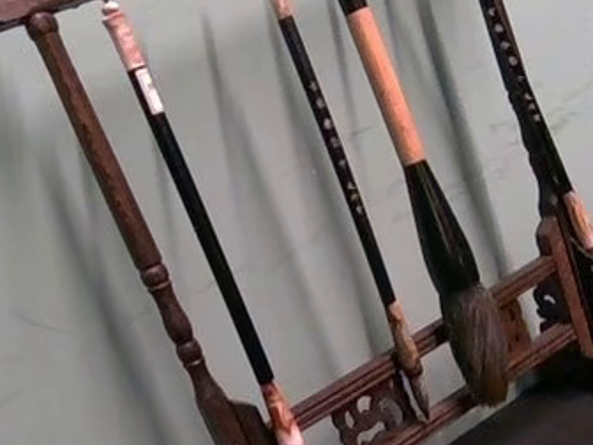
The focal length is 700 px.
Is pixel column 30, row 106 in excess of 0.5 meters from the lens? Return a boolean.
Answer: False
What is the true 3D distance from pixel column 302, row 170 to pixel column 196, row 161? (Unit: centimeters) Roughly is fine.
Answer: Approximately 7 centimeters.
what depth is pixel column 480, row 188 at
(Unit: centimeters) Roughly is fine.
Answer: Approximately 52 centimeters.
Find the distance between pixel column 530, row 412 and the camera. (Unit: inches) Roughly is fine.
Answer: Approximately 18 inches.
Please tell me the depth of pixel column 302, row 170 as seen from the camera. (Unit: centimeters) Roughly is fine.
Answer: Approximately 47 centimeters.
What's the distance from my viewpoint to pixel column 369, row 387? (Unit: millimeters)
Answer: Approximately 371 millimeters.
